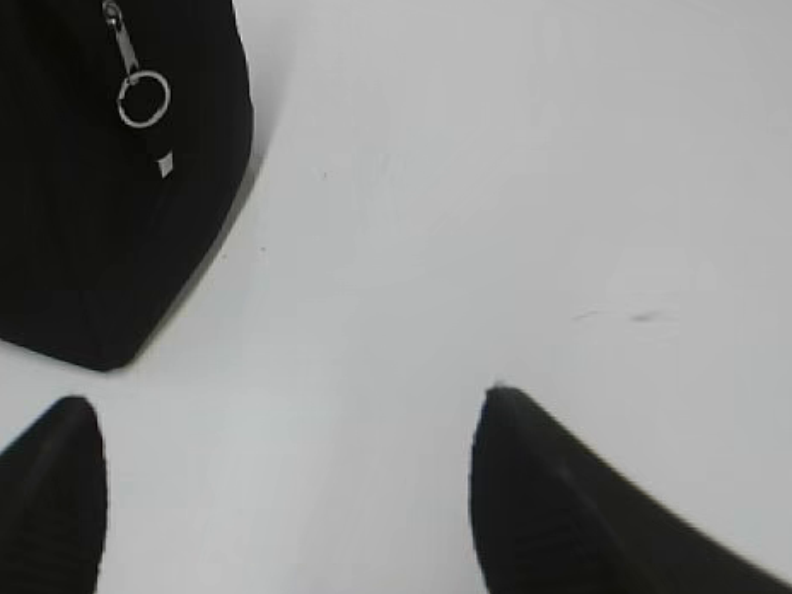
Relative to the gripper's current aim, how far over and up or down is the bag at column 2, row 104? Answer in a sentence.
That's 105 mm to the left and 4 mm up.
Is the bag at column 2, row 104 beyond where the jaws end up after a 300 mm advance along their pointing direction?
No
